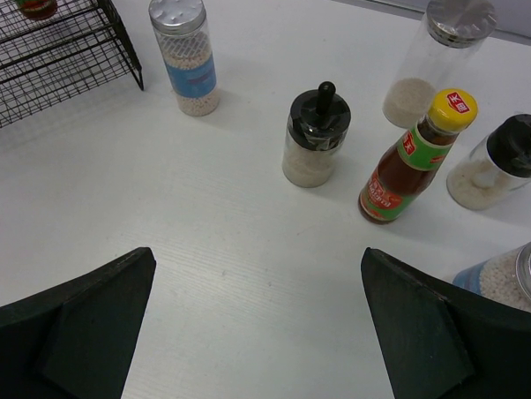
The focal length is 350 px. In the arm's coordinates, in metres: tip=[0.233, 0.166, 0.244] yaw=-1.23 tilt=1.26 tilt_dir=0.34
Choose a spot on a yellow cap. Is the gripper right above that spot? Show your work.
Yellow cap: at (453, 110)
Spot straight below the gripper: (260, 314)
Offset right in the picture ≈ 0.142 m
Offset up in the picture ≈ 0.123 m
Picture right, in the arm's axes = (cos(yaw), sin(yaw)) = (cos(-1.23), sin(-1.23)) = (0.334, -0.942)
Picture up, in the arm's axes = (-sin(yaw), cos(yaw)) = (0.942, 0.334)
Move = offset right × picture right + offset up × picture up = 0.142 × (0.334, -0.942) + 0.123 × (0.942, 0.334) = (0.163, -0.093) m
Target = tip + move = (0.233, 0.166) + (0.163, -0.093) = (0.396, 0.073) m
Distance to move = √(0.163² + (-0.093)²) = 0.188 m
Lined up (within 0.02 m)? 0.188 ≥ 0.02, so no
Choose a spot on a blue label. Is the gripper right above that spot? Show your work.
Blue label: at (197, 83)
Spot straight below the gripper: (260, 314)
Offset right in the picture ≈ -0.076 m
Offset up in the picture ≈ 0.261 m
Picture right, in the arm's axes = (cos(yaw), sin(yaw)) = (cos(-1.23), sin(-1.23)) = (0.334, -0.942)
Picture up, in the arm's axes = (-sin(yaw), cos(yaw)) = (0.942, 0.334)
Move = offset right × picture right + offset up × picture up = -0.076 × (0.334, -0.942) + 0.261 × (0.942, 0.334) = (0.220, 0.159) m
Target = tip + move = (0.233, 0.166) + (0.220, 0.159) = (0.453, 0.325) m
Distance to move = √(0.220² + 0.159²) = 0.271 m
Lined up (within 0.02 m)? 0.271 ≥ 0.02, so no
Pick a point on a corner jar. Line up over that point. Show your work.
Corner jar: at (179, 17)
Spot straight below the gripper: (260, 314)
Offset right in the picture ≈ -0.079 m
Offset up in the picture ≈ 0.270 m
Picture right, in the arm's axes = (cos(yaw), sin(yaw)) = (cos(-1.23), sin(-1.23)) = (0.334, -0.942)
Picture up, in the arm's axes = (-sin(yaw), cos(yaw)) = (0.942, 0.334)
Move = offset right × picture right + offset up × picture up = -0.079 × (0.334, -0.942) + 0.270 × (0.942, 0.334) = (0.228, 0.165) m
Target = tip + move = (0.233, 0.166) + (0.228, 0.165) = (0.461, 0.331) m
Distance to move = √(0.228² + 0.165²) = 0.281 m
Lined up before moving (within 0.02 m)? 0.281 ≥ 0.02, so no
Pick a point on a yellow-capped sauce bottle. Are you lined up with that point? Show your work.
Yellow-capped sauce bottle: at (406, 169)
Spot straight below the gripper: (260, 314)
Offset right in the picture ≈ 0.131 m
Offset up in the picture ≈ 0.113 m
Picture right, in the arm's axes = (cos(yaw), sin(yaw)) = (cos(-1.23), sin(-1.23)) = (0.334, -0.942)
Picture up, in the arm's axes = (-sin(yaw), cos(yaw)) = (0.942, 0.334)
Move = offset right × picture right + offset up × picture up = 0.131 × (0.334, -0.942) + 0.113 × (0.942, 0.334) = (0.150, -0.086) m
Target = tip + move = (0.233, 0.166) + (0.150, -0.086) = (0.383, 0.080) m
Distance to move = √(0.150² + (-0.086)²) = 0.173 m
Lined up (within 0.02 m)? 0.173 ≥ 0.02, so no
